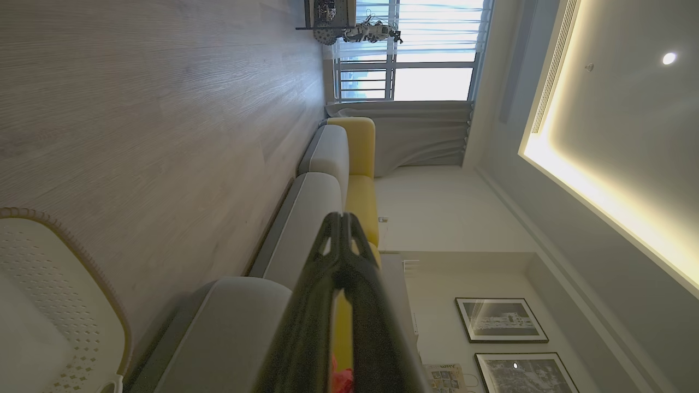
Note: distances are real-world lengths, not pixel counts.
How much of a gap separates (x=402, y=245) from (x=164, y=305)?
2190 millimetres

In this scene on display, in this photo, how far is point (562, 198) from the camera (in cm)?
270.3

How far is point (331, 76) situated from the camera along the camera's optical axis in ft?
11.790

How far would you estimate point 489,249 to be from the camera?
2592mm

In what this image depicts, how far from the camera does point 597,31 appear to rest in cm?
245.5

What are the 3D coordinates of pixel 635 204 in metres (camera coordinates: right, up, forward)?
(2.429, -0.145, 2.125)

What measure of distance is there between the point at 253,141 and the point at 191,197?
52.6 centimetres

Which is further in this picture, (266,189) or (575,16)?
(575,16)

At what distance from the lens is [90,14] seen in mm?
474

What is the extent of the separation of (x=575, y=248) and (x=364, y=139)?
2391 mm

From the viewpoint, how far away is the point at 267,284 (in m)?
0.732

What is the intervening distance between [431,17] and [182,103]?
3538mm

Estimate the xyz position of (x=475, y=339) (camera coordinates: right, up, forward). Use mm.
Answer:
(1030, -1217, 2101)

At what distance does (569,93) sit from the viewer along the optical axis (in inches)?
110.89

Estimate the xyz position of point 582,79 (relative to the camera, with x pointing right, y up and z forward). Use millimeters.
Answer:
(2444, 1122, 2662)

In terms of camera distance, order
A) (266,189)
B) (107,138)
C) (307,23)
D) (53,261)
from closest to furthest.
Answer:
(53,261) → (107,138) → (266,189) → (307,23)

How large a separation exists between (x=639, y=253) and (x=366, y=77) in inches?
133.52

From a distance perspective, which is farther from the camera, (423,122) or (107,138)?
(423,122)

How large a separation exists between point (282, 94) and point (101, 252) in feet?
4.600

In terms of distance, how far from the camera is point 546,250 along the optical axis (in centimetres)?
262.6

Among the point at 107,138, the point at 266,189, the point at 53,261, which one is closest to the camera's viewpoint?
the point at 53,261

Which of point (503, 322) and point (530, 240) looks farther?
point (530, 240)

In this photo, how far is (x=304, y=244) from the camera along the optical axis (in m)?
1.235
